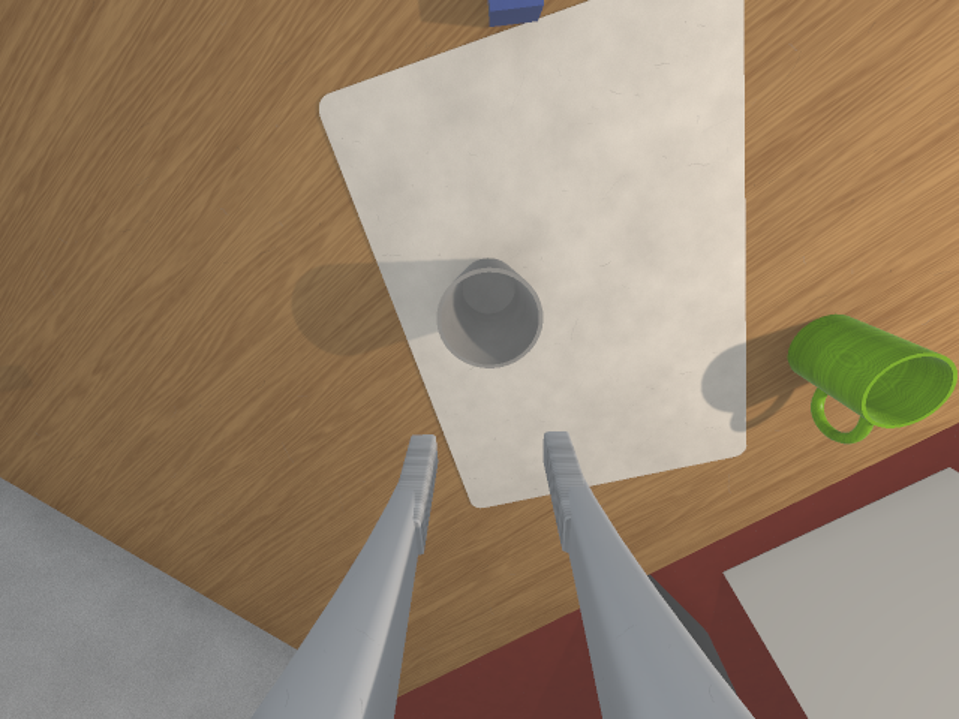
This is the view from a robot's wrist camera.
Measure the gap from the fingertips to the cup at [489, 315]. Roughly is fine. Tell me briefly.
About 9 inches straight-line.
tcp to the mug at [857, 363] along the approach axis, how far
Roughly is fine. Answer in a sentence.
The mug at [857, 363] is 6 inches ahead.
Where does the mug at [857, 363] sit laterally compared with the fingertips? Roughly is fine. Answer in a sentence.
It's 12 inches to the right.
